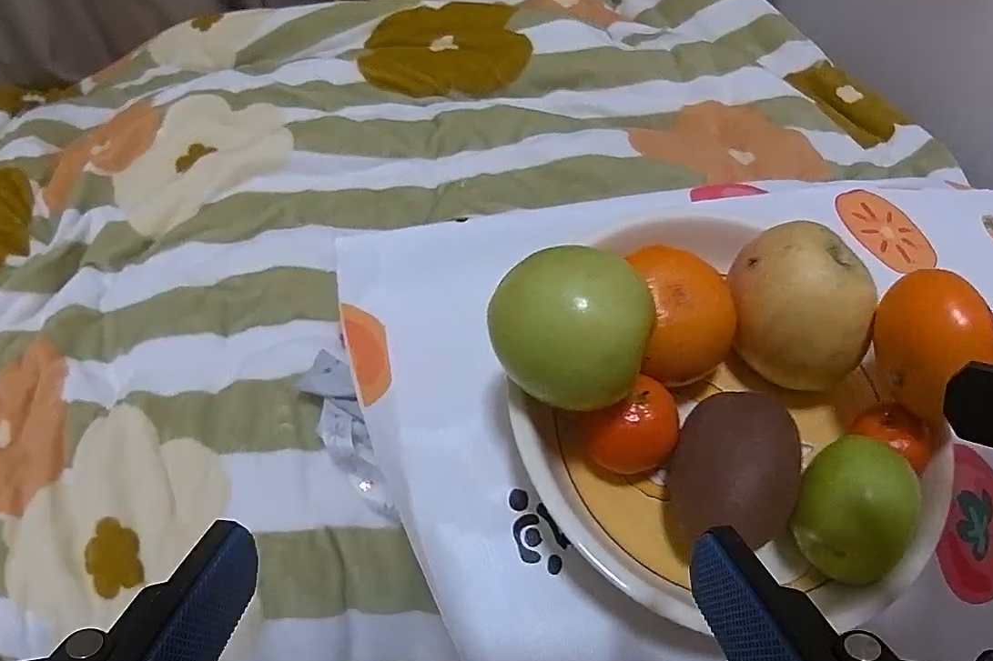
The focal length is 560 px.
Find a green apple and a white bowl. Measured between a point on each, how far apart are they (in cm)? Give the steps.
Green apple: pixel (569, 318), depth ≈ 16.4 cm
White bowl: pixel (614, 520), depth ≈ 19.5 cm
Gap across the image ≈ 7.3 cm
Depth gap = 19.5 - 16.4 = 3.1 cm
Straight-line distance = √(gap across the image² + depth gap²) = √(7.3² + 3.1²) = 7.9 cm
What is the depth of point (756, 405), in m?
0.18
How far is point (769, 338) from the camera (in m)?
0.20
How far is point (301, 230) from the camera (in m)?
0.58
